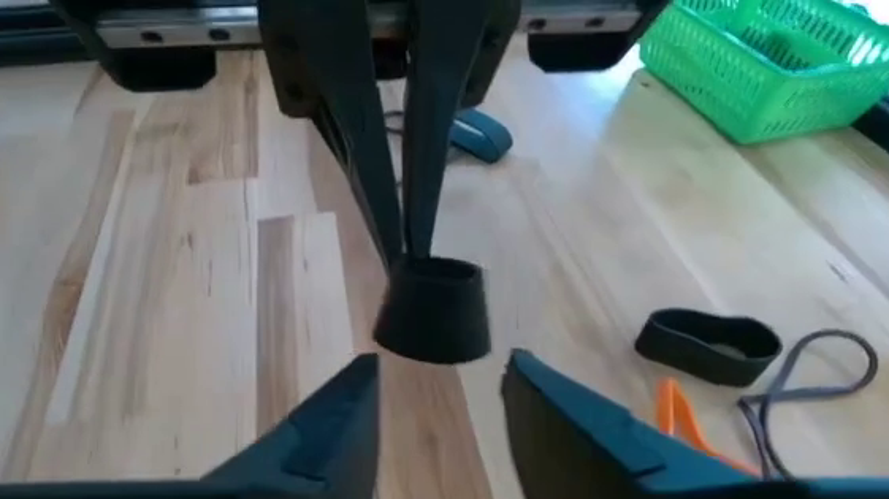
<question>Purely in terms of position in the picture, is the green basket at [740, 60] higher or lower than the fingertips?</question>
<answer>higher</answer>
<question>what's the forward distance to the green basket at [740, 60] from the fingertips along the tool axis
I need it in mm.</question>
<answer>250 mm</answer>
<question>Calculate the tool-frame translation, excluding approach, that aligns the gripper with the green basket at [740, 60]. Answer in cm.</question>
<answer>19.9 cm right / 7.4 cm up</answer>
